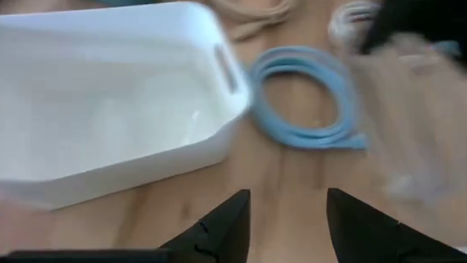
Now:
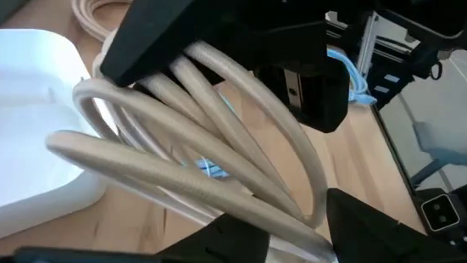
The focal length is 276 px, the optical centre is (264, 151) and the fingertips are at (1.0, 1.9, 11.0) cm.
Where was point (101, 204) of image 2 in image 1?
[227, 162]
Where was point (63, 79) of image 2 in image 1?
[204, 48]
